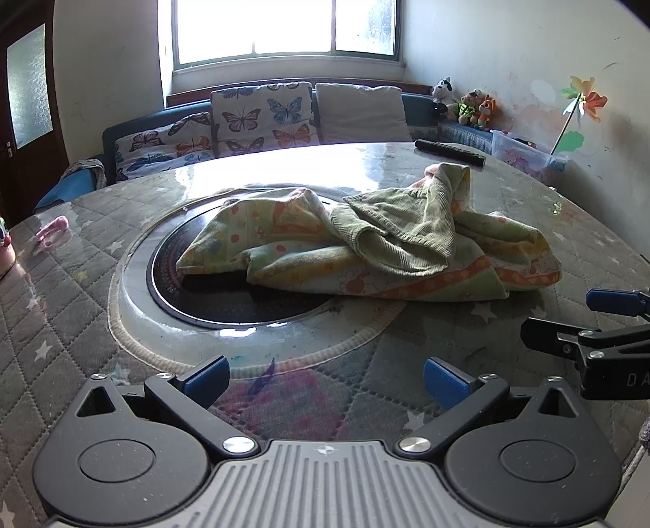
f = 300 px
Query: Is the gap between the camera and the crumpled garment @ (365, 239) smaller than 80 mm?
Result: No.
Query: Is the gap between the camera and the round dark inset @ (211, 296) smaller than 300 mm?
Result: Yes.
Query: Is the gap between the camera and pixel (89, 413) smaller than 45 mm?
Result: No.
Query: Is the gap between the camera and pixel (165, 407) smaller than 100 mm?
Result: Yes.
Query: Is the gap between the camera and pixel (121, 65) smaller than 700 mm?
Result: No.
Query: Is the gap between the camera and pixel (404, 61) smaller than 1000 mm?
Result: No.
